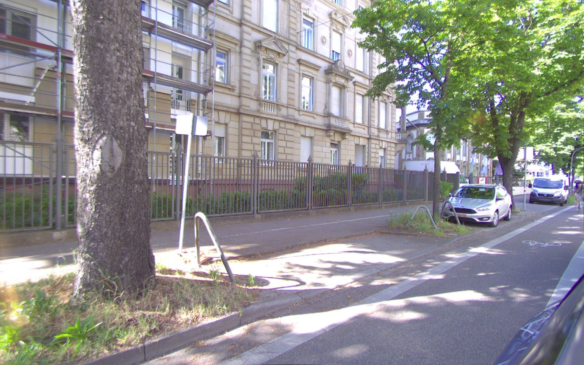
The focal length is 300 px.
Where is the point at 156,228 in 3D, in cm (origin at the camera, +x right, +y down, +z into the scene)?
(-331, 119, 759)

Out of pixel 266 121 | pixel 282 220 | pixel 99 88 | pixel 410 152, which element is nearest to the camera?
pixel 99 88

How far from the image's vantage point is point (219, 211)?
31.1 ft

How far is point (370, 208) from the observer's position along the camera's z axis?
1399 centimetres

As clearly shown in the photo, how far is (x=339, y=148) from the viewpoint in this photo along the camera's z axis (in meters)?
22.2

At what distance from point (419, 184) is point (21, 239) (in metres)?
17.6

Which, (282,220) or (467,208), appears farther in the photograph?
(467,208)

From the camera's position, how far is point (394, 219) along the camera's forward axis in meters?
9.34

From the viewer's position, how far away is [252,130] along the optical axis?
16538mm

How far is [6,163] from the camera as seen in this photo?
5862mm

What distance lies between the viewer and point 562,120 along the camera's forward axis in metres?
27.5

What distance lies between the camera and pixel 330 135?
21.3m

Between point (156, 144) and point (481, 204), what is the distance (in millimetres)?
13136

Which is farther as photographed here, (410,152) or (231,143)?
(410,152)

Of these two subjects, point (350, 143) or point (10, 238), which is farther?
point (350, 143)

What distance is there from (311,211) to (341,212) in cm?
152

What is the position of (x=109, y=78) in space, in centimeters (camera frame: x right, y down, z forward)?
(-177, -95, 298)

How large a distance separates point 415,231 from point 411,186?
29.8ft

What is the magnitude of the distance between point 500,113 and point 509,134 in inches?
76.6

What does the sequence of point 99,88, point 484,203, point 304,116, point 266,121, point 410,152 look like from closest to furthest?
1. point 99,88
2. point 484,203
3. point 266,121
4. point 304,116
5. point 410,152

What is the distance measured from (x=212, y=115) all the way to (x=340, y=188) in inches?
271

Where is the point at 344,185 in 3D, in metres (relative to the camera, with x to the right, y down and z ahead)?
(2.71, 0.28, 14.55)

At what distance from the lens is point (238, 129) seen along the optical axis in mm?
16209
